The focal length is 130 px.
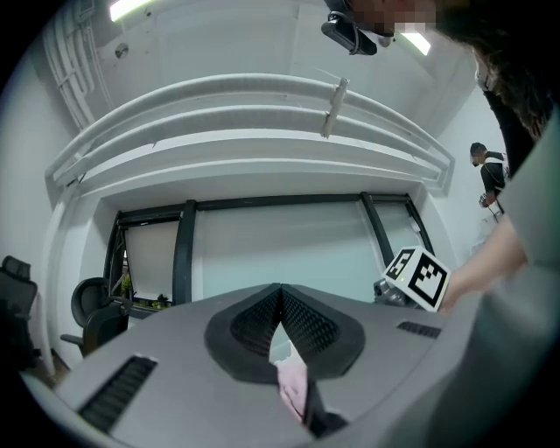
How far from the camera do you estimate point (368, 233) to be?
3.856ft

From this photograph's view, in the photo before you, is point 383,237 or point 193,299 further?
point 383,237

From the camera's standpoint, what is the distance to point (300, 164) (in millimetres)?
953

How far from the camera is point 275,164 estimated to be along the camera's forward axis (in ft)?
3.013

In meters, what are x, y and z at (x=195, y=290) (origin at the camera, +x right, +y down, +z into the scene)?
(-0.606, 0.493, 0.786)

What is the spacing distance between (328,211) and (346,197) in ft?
0.848

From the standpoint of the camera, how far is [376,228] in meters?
1.107

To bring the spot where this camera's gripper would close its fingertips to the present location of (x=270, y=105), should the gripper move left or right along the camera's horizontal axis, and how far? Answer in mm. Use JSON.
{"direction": "left", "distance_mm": 68}

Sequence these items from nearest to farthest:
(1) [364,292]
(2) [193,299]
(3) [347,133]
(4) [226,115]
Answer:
(4) [226,115] → (2) [193,299] → (3) [347,133] → (1) [364,292]

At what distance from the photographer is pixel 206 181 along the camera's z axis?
0.838 meters

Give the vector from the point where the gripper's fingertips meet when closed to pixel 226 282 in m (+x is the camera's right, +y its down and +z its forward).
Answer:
(-0.400, 0.382, 0.758)

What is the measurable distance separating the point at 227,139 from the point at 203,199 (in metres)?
0.517

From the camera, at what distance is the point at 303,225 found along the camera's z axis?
113.4 cm

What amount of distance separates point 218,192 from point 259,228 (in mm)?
442

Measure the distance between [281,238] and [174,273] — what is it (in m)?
0.838

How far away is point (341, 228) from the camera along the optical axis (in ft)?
3.832

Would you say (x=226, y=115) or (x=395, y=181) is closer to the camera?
(x=226, y=115)

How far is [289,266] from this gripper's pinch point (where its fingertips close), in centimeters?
91.3

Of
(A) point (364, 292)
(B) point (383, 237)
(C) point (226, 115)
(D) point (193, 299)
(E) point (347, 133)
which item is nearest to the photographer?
(C) point (226, 115)

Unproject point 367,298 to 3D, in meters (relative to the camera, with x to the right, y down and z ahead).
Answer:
(0.748, 0.658, 0.915)

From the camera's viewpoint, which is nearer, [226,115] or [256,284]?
[226,115]

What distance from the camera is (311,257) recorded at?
3.356 ft

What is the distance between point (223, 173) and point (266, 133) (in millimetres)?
430

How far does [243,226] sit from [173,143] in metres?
0.858

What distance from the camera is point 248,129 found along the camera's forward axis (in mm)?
786

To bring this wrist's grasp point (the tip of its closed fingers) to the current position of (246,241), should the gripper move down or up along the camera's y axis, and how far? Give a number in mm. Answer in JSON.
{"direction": "down", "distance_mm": 103}

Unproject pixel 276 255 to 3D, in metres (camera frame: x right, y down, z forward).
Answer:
(-0.034, 0.255, 1.001)
